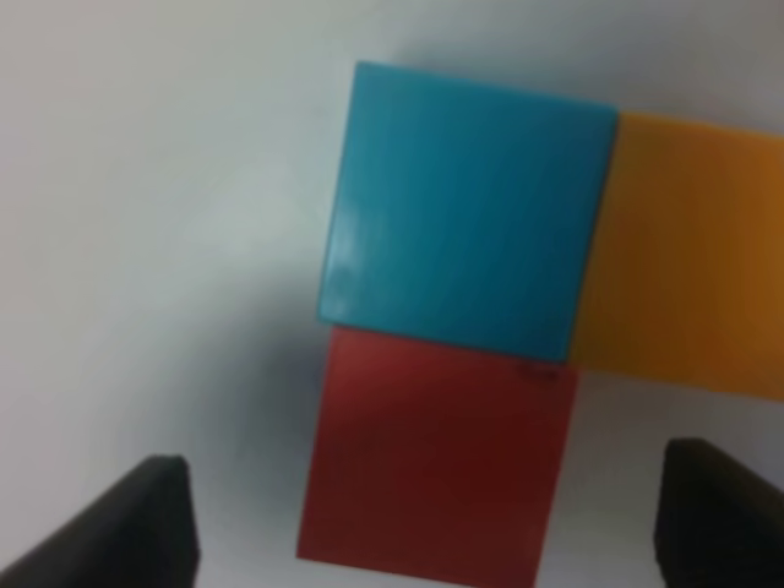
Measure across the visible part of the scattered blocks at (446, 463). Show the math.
True span ≈ 4.0 cm
Edges: (315, 441), (557, 482)
Span in the image = √((557 − 315)² + (482 − 441)²) = 245 px
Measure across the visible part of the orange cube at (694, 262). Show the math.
True span ≈ 4.1 cm
Edges: (675, 382), (717, 127)
Span in the image = √((717 − 675)² + (382 − 127)²) = 258 px
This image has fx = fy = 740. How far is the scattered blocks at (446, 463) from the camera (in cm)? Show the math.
Depth = focal length × true span / span in the image = 740 × 4.0 / 245 = 12.1 cm
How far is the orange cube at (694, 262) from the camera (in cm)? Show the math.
Depth = focal length × true span / span in the image = 740 × 4.1 / 258 = 11.8 cm
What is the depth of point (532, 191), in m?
0.116
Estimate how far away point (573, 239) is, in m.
0.117
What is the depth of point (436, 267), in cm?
11.8
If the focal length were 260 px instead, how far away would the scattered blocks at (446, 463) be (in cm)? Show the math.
Depth = focal length × true span / span in the image = 260 × 4.0 / 245 = 4.2 cm
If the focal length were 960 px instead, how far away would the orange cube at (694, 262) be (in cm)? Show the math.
Depth = focal length × true span / span in the image = 960 × 4.1 / 258 = 15.3 cm
